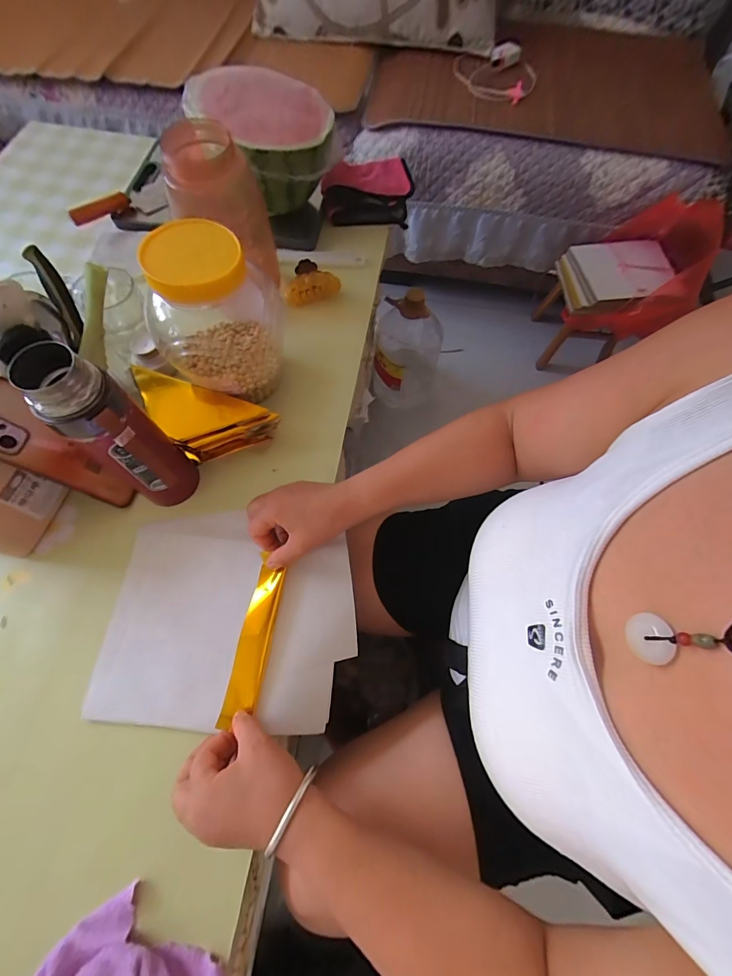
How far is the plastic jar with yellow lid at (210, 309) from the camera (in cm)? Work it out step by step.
Endpoints: (208, 219), (208, 389)
Actual size ≈ 20.1 cm
Size in the image = 389 − 219 = 170 px
Focal length ≈ 380 px
Distance = focal length × actual size ÷ size in the image = 380 × 20.1 ÷ 170 = 44.9 cm
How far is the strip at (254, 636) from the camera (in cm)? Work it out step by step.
Endpoints: (271, 568), (229, 729)
Actual size ≈ 17.4 cm
Size in the image = √((271 − 229)² + (729 − 568)²) = 166 px
Distance = focal length × actual size ÷ size in the image = 380 × 17.4 ÷ 166 = 39.8 cm
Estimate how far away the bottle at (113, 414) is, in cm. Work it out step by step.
Endpoints: (15, 353), (194, 492)
Actual size ≈ 22.3 cm
Size in the image = √((194 − 15)² + (492 − 353)²) = 227 px
Distance = focal length × actual size ÷ size in the image = 380 × 22.3 ÷ 227 = 37.3 cm
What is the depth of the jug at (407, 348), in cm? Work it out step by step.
Endpoints: (412, 287), (404, 408)
Actual size ≈ 31.1 cm
Size in the image = √((412 − 404)² + (408 − 287)²) = 121 px
Distance = focal length × actual size ÷ size in the image = 380 × 31.1 ÷ 121 = 97.7 cm
